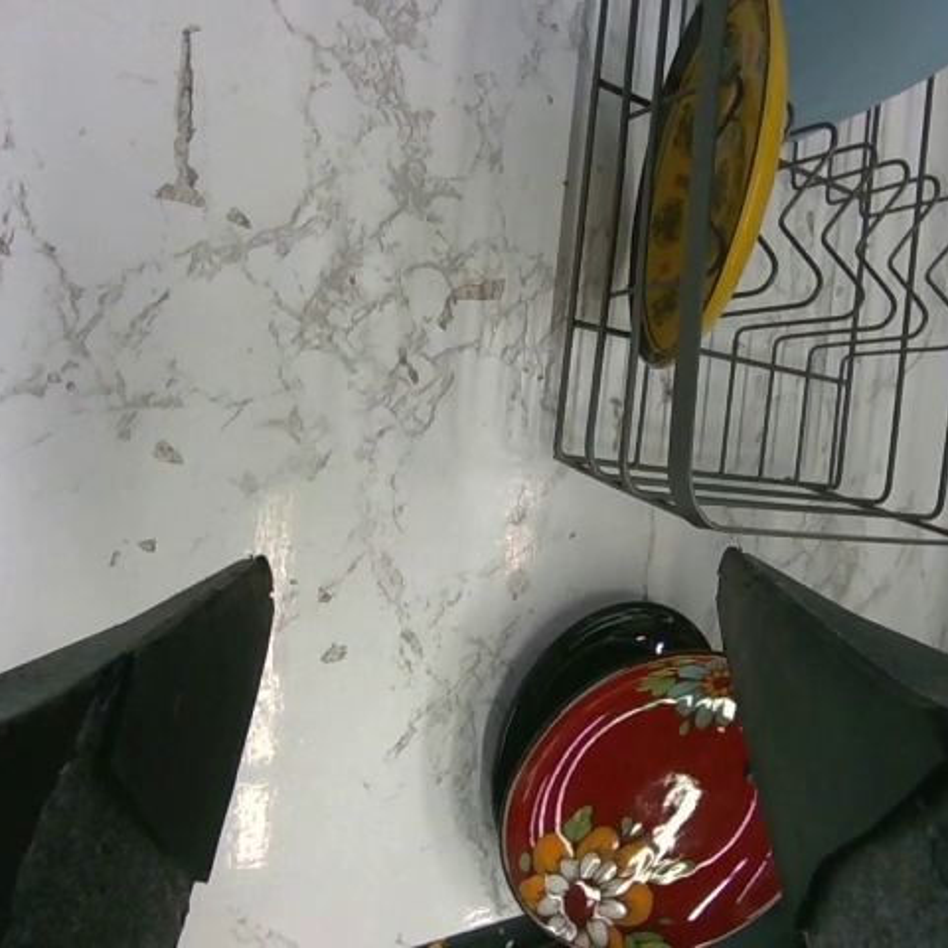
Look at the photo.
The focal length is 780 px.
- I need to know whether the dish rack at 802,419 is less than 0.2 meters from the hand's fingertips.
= No
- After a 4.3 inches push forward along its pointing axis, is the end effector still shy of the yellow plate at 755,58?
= Yes
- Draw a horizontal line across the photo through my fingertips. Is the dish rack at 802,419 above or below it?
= Above
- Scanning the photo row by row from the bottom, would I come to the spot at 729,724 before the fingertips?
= Yes
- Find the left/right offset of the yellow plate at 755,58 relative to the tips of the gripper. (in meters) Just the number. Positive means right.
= 0.083
